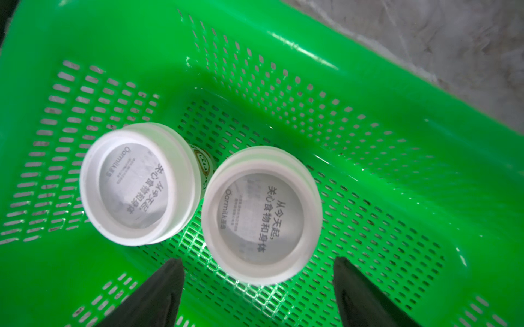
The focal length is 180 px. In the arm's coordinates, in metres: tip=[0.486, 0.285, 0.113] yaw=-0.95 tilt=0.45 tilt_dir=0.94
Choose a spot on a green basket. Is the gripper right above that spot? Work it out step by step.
Green basket: pixel (237, 72)
Going straight down, the gripper lands at: (261, 260)
Gap right in the picture ≈ -0.020 m
Gap up in the picture ≈ 0.106 m
Picture right, in the arm's axes = (cos(yaw), sin(yaw)) = (cos(-0.95), sin(-0.95)) = (0.582, -0.813)
Picture up, in the arm's axes = (-sin(yaw), cos(yaw)) = (0.813, 0.582)
Move = gap right * picture right + gap up * picture up = -0.020 * (0.582, -0.813) + 0.106 * (0.813, 0.582) = (0.075, 0.078) m
New position = tip + move = (0.486, 0.285) + (0.075, 0.078) = (0.561, 0.363) m
Distance to move = sqrt(0.075^2 + 0.078^2) = 0.108 m
Lined up (within 0.02 m)? 0.108 >= 0.02, so no
